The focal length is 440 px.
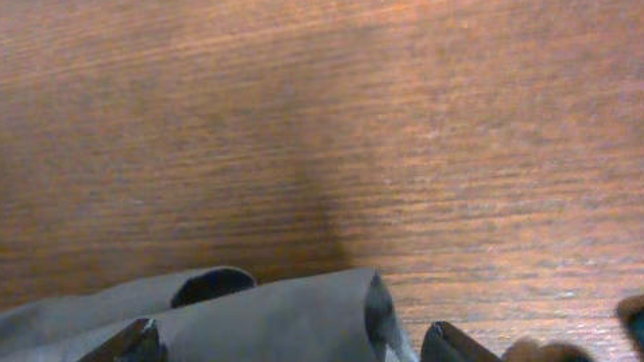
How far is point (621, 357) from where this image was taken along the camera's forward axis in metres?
0.136

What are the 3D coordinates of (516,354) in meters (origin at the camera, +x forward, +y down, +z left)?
(0.140, 0.054, -0.060)

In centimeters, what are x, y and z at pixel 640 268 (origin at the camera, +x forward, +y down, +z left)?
(13.7, 2.6, -9.6)

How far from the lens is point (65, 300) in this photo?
162 millimetres

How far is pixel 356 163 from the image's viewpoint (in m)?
0.153

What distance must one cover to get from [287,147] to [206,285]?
0.185ft

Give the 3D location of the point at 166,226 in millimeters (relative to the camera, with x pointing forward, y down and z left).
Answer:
(161, 17, 59)

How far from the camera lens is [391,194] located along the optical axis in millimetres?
151

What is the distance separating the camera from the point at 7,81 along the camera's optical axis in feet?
0.585

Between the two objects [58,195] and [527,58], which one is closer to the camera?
[527,58]

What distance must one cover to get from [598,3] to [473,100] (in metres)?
0.050

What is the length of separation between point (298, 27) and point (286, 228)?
0.074m

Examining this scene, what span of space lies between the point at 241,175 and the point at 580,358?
0.123 meters

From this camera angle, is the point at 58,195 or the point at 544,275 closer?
the point at 544,275

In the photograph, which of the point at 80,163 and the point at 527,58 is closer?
the point at 527,58

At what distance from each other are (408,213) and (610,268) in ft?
0.203

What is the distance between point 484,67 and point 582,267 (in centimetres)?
7.0

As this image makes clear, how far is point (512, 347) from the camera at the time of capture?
0.140 m

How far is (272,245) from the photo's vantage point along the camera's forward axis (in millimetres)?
155

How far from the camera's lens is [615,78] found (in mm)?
144

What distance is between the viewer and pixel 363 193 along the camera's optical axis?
0.152 m
